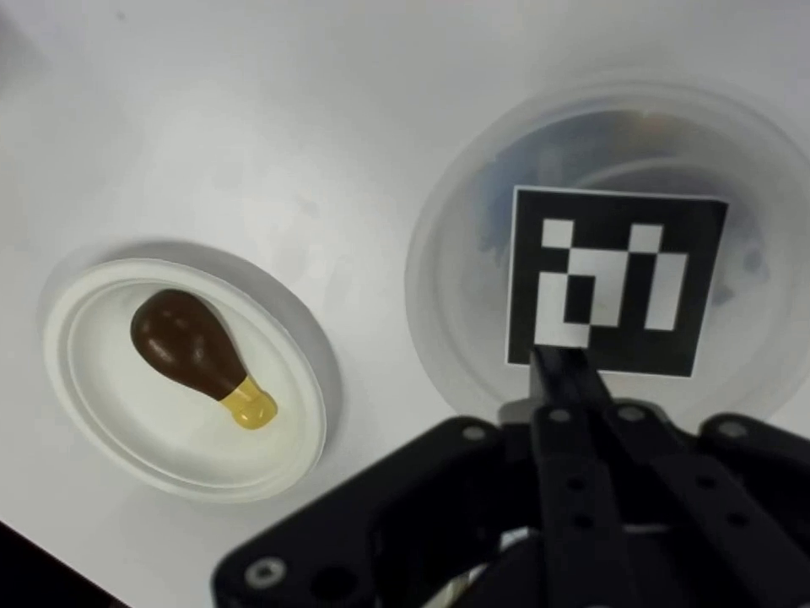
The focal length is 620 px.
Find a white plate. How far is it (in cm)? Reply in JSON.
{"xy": [155, 423], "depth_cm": 34.9}
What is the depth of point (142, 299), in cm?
30.9
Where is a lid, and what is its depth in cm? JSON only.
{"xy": [654, 140], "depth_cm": 16.0}
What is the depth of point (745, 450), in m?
0.114
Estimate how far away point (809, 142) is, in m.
0.223
